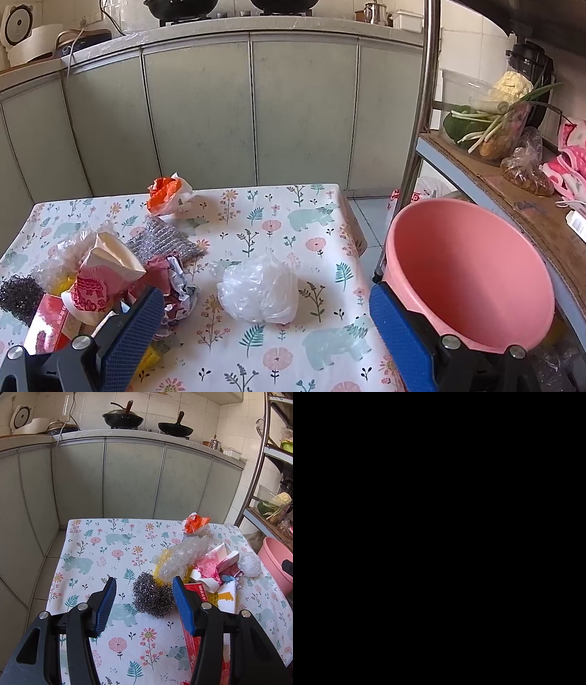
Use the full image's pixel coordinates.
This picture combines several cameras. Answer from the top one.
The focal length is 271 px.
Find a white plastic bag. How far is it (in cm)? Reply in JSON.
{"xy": [259, 292], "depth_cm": 20.0}
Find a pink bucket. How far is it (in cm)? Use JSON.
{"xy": [472, 272], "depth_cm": 29.9}
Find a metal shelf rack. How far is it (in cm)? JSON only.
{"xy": [487, 177], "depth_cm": 34.8}
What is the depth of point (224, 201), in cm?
35.7
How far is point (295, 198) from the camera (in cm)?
35.8
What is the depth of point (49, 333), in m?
0.157
